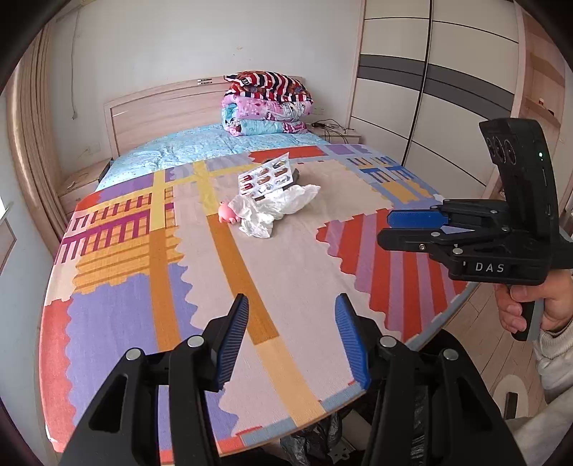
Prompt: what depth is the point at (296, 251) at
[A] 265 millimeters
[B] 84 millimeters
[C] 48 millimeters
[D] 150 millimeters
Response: [A] 265 millimeters

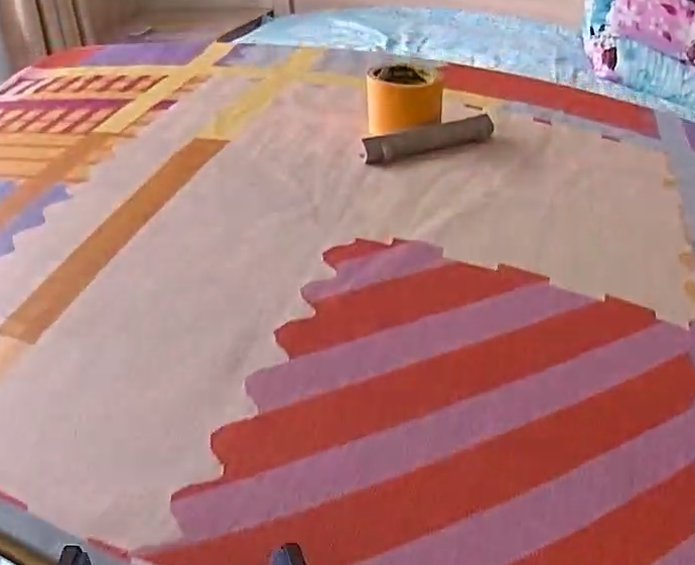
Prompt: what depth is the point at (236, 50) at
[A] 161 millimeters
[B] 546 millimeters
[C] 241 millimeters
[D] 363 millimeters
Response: [B] 546 millimeters

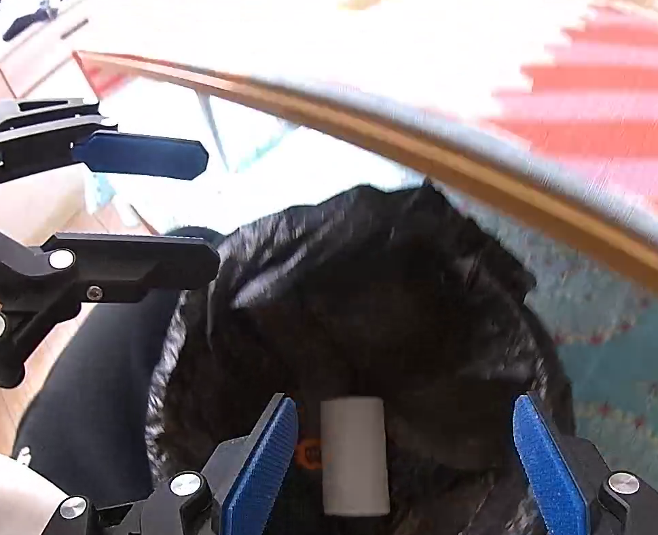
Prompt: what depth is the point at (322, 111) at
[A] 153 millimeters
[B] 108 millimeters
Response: [A] 153 millimeters

